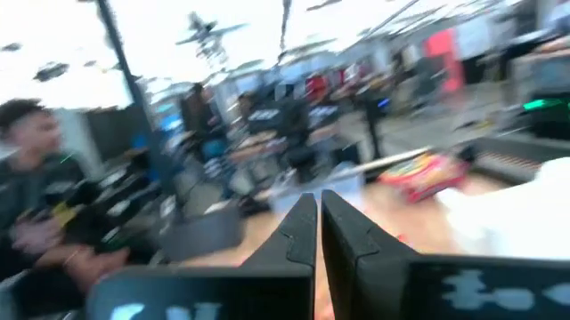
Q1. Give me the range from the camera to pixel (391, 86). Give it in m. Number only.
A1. 4.74

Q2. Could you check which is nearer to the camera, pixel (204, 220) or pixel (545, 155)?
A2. pixel (204, 220)

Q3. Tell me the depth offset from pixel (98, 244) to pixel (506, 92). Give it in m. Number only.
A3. 3.04

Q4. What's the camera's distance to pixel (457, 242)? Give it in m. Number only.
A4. 0.42

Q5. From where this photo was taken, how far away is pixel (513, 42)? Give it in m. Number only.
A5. 3.47

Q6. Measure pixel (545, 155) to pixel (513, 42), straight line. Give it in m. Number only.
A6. 1.81

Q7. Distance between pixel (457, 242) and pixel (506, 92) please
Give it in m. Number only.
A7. 4.49

